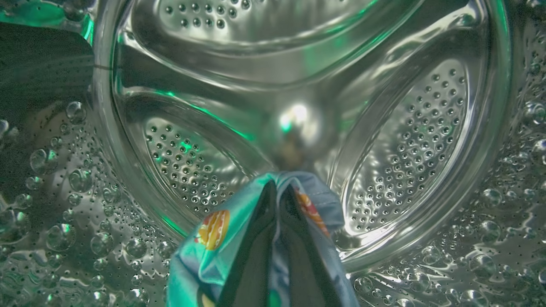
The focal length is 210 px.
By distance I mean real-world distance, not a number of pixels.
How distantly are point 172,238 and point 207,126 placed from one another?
16.0cm

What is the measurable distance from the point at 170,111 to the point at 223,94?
7.1 cm

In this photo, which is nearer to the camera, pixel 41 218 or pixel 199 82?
pixel 41 218

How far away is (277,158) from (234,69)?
0.12 metres

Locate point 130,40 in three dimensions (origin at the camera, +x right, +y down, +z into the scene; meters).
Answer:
(-0.151, -0.130, 0.215)

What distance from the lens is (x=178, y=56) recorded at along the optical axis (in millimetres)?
227

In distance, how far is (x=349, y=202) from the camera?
0.28 metres

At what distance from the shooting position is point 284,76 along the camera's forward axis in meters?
0.23

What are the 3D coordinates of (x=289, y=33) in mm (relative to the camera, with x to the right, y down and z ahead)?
(18, -135, 215)

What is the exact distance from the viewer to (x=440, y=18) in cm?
20.4

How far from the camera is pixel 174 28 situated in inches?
8.42

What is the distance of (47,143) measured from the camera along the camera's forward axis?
181mm

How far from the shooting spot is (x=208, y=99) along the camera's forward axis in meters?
0.25

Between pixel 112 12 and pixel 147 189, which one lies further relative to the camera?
pixel 147 189

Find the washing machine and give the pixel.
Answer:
(410, 140)

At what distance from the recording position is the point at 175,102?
0.816ft

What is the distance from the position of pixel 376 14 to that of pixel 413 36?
4.9 cm

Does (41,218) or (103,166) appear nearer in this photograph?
(41,218)
